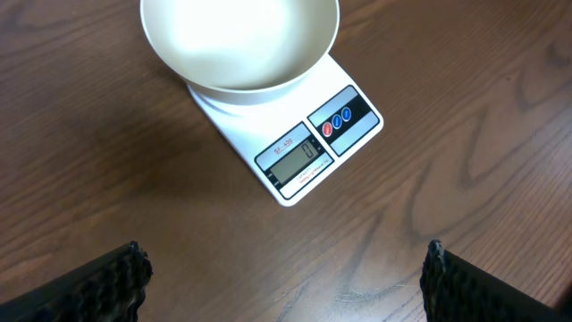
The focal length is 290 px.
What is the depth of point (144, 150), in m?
0.31
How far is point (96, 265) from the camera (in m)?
0.07
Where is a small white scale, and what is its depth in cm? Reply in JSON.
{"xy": [295, 134], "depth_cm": 30.7}
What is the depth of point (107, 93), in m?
0.32
